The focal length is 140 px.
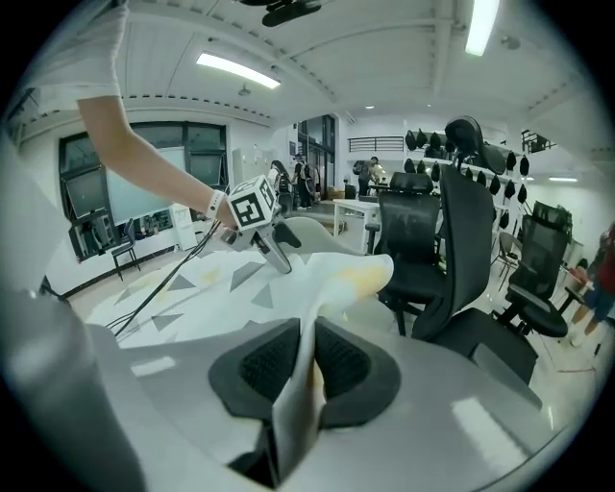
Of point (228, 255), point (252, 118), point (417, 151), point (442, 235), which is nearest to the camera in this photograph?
point (228, 255)

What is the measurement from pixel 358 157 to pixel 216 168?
21.369ft

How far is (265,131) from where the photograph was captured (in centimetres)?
323.9

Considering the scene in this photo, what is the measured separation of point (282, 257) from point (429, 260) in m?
1.20

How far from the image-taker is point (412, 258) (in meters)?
1.01

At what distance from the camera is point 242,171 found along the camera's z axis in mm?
2693

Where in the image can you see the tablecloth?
[336, 280]

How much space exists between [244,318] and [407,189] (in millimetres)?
1361

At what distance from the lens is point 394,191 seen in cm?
109.0

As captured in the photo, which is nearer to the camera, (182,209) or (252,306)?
(252,306)

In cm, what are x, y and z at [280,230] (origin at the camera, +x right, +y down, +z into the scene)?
(-6.5, -4.0, 34.6)

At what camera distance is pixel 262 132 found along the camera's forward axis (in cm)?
318.1

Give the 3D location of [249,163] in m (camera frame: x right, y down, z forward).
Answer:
(-1.232, -1.772, 2.748)

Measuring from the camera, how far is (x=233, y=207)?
245mm

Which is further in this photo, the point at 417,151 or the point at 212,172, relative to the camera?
the point at 212,172

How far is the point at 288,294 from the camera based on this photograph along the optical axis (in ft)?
0.71

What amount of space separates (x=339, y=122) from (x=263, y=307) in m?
8.11

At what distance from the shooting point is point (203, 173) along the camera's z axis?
270.0 centimetres
